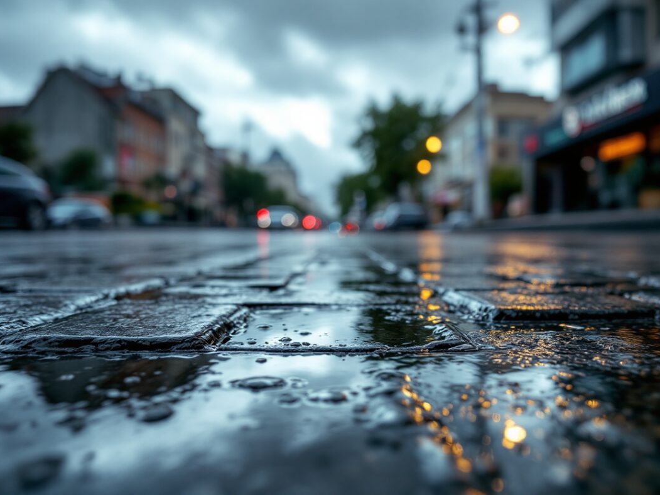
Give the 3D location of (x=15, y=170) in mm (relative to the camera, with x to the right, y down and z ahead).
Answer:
(-7405, -1811, 12284)

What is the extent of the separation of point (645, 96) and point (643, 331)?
16.2 m

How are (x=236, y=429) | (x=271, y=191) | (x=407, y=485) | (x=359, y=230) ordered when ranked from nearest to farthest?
(x=407, y=485) < (x=236, y=429) < (x=359, y=230) < (x=271, y=191)

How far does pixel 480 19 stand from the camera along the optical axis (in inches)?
686

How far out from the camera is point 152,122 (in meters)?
49.5

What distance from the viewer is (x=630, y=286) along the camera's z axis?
2.34 metres

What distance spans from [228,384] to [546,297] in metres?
1.37

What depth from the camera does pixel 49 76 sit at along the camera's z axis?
3957 centimetres

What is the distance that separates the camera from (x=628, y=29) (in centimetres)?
1615

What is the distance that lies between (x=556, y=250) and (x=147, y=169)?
47.3m

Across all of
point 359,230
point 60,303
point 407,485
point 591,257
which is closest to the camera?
point 407,485

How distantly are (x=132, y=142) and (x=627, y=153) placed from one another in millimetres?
38901

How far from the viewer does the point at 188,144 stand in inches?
2345

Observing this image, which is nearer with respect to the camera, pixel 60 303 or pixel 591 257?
pixel 60 303

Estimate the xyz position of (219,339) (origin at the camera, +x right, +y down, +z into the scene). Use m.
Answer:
(-0.25, 0.21, 1.17)

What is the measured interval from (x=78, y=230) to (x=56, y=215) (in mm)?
1813

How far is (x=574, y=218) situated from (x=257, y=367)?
55.7 ft

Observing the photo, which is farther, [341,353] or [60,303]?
[60,303]

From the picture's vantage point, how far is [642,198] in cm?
1503

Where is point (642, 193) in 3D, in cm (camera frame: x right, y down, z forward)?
(921, -158, 1505)

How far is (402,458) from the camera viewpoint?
0.55m

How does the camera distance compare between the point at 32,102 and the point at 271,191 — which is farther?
the point at 271,191

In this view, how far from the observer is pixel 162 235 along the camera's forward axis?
15.3m
